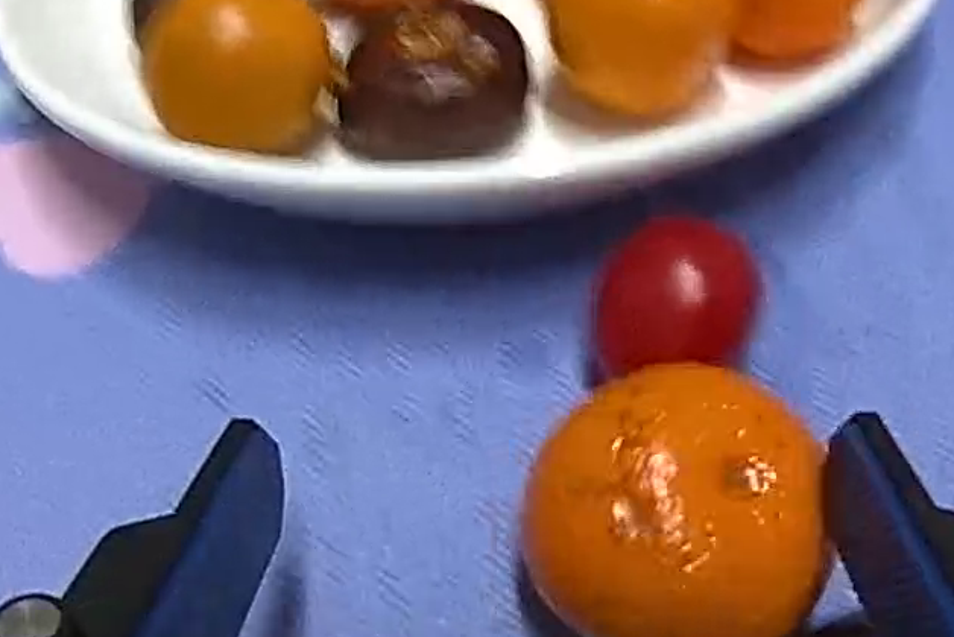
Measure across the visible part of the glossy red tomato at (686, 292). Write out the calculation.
True size ≈ 2.8 cm
Opposite edges: (592, 304), (760, 283)
Apparent size = √((760 − 592)² + (304 − 283)²) = 169 px
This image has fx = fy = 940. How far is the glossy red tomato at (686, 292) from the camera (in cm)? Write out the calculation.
Distance from the camera = focal length × true size / apparent size = 940 × 2.8 / 169 = 15.6 cm
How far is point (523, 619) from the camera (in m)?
0.13
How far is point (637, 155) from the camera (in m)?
0.15
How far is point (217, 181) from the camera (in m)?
0.15
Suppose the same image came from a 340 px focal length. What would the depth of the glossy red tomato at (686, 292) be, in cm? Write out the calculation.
Distance from the camera = focal length × true size / apparent size = 340 × 2.8 / 169 = 5.6 cm
